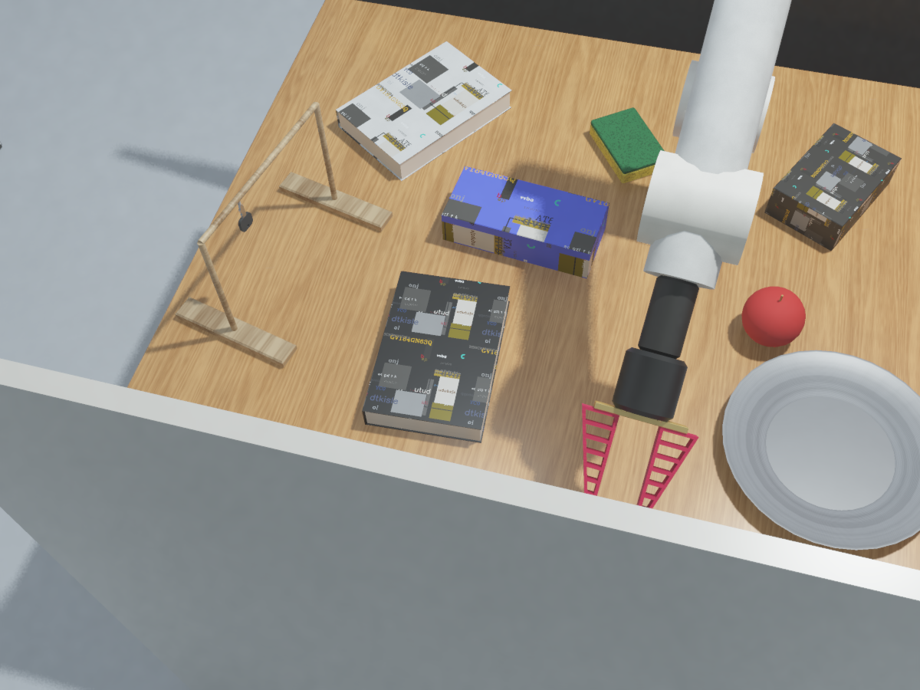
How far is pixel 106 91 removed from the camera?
2511 mm

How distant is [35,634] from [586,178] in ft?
4.14

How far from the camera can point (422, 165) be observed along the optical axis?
1.37 meters

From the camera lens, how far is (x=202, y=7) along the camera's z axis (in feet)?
8.78

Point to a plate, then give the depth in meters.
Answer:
(828, 448), 1.116 meters

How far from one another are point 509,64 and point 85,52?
157.6 cm

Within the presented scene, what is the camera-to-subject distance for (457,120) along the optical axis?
136.6 centimetres

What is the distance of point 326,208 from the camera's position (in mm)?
1325

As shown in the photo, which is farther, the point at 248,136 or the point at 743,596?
the point at 248,136

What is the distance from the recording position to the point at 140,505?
87.6 cm

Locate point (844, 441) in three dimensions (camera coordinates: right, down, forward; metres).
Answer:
(0.435, 0.110, 1.121)

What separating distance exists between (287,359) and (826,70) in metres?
0.97

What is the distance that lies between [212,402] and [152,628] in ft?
1.16

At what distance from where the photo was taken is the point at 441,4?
5.405 feet

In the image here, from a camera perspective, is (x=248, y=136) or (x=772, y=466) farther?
(x=248, y=136)

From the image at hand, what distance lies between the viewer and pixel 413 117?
4.498ft

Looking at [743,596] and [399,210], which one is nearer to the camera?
[743,596]

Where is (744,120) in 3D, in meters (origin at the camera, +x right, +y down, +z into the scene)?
(0.258, -0.204, 0.900)
